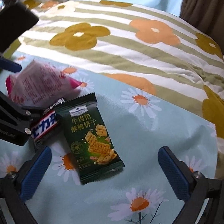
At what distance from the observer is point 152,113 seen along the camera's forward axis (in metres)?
0.173

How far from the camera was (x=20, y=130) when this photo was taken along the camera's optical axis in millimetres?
97

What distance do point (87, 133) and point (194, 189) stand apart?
0.385 feet

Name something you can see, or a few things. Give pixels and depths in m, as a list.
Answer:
- cracker packet (92, 138): 0.138 m
- chocolate bar (45, 125): 0.139 m
- daisy sheet (145, 136): 0.155 m
- puffed snack bag (39, 86): 0.148 m
- striped quilt (135, 52): 0.491 m

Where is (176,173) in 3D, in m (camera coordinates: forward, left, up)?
(0.078, -0.049, -0.046)

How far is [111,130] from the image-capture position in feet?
0.517

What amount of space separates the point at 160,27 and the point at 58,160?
0.781m

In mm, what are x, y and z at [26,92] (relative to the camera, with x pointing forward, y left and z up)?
(144, 115, 26)

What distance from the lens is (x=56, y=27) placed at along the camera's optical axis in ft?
1.963

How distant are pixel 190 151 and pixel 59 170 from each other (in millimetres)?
172

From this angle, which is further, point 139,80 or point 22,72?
point 139,80

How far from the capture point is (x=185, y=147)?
0.486ft

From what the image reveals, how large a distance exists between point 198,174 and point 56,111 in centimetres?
15.4

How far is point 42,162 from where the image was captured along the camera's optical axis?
8.9cm

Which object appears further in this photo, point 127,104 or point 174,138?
point 127,104

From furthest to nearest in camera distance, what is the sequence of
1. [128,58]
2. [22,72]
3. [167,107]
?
[128,58] → [167,107] → [22,72]

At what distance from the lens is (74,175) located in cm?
13.2

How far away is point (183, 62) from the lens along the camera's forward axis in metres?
0.478
